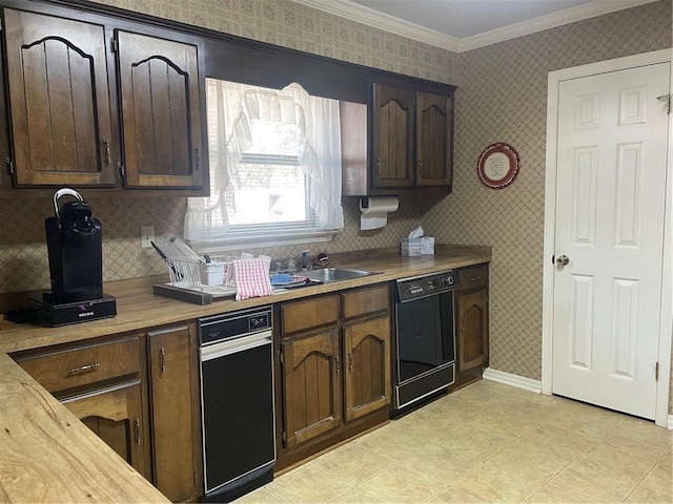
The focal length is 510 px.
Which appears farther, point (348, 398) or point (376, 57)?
point (376, 57)

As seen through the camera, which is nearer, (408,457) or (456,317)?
(408,457)

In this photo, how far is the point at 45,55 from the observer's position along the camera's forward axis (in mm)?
1989

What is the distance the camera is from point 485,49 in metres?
3.79

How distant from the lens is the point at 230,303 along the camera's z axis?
7.47 feet

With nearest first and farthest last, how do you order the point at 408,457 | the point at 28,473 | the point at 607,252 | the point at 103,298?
1. the point at 28,473
2. the point at 103,298
3. the point at 408,457
4. the point at 607,252

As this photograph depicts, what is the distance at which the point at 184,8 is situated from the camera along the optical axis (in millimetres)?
2580

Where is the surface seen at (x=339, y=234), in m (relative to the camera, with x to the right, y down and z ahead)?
(0.02, -0.12, 3.61)

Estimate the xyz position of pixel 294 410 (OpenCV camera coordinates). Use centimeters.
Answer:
(-21, 81, 259)

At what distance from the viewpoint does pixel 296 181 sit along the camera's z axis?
10.9 feet

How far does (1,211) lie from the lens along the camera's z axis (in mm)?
2221

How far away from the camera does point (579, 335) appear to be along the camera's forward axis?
135 inches

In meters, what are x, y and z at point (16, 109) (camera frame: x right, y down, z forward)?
(-1.22, -0.54, 1.93)

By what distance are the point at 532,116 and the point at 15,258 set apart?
323 centimetres

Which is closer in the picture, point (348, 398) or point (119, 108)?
point (119, 108)

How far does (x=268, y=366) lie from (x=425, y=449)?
3.45 feet

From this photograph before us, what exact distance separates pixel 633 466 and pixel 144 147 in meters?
2.87

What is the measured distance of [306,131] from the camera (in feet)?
10.6

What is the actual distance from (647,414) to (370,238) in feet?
6.94

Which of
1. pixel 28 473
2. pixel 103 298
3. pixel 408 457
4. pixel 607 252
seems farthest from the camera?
pixel 607 252

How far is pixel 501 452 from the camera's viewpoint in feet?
9.10

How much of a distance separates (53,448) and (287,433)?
1.63m

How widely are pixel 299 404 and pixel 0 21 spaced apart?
2.08 metres
